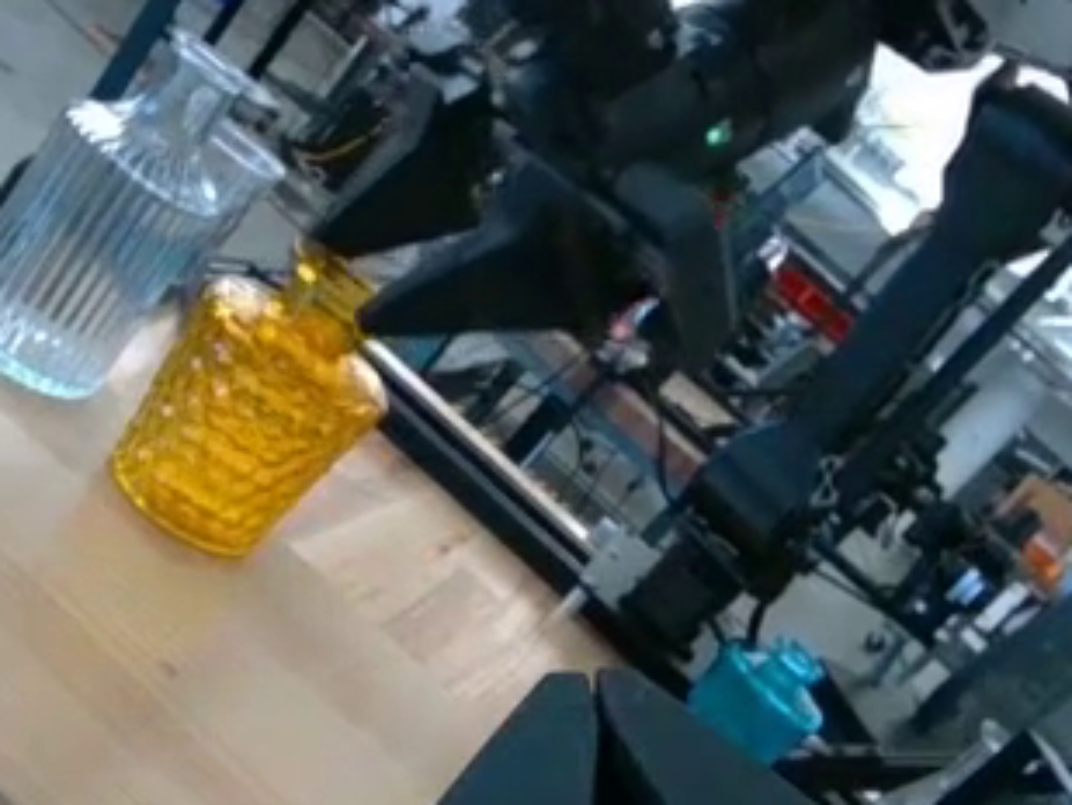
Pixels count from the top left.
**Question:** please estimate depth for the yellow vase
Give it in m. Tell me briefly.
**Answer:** Somewhere near 0.364 m.

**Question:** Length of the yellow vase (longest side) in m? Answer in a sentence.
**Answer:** I'd put the yellow vase at 0.106 m.

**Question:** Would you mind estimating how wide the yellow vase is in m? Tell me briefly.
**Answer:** About 0.064 m, judging by the image.

